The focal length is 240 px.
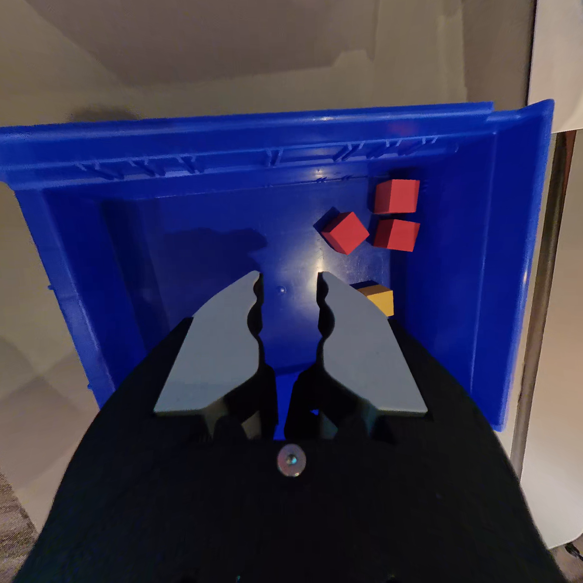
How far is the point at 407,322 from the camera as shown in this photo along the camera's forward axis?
258 mm

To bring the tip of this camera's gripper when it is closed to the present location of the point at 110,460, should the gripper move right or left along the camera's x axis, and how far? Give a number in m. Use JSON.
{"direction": "left", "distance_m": 0.039}

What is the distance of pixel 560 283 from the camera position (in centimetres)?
28.7

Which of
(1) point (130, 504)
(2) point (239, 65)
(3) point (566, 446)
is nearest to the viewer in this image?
(1) point (130, 504)

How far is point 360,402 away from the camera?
0.214 feet

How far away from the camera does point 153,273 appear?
0.209 m

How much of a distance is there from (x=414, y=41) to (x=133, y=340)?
1.116ft

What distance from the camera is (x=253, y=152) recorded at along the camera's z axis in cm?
13.3

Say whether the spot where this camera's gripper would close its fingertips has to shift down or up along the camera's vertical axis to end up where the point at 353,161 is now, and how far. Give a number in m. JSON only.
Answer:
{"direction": "up", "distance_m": 0.082}

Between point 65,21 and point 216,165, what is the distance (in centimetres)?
14.8

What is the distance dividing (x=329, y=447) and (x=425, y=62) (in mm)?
290

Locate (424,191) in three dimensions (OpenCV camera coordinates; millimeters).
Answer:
(113, -85, 208)

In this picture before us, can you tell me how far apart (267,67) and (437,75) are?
144 millimetres

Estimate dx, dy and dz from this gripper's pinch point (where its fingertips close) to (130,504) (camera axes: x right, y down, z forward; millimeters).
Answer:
(-28, 46, -101)

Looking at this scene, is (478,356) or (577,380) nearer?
(478,356)

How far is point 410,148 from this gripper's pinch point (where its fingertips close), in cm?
11.5

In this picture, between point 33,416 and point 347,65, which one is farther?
point 33,416

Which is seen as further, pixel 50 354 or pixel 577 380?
pixel 577 380

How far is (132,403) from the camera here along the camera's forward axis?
6.4 cm

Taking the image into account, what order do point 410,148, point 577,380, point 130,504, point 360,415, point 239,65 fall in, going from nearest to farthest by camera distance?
point 130,504 < point 360,415 < point 410,148 < point 239,65 < point 577,380

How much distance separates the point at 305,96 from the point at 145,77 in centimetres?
11.8

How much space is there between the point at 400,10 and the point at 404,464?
0.298 metres

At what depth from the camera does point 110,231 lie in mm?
195

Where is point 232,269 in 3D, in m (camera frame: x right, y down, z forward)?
(-0.053, -0.020, 0.220)

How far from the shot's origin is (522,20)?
20.8 cm

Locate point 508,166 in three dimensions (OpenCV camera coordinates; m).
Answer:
(0.129, -0.074, 0.145)

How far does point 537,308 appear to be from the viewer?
29.1 cm
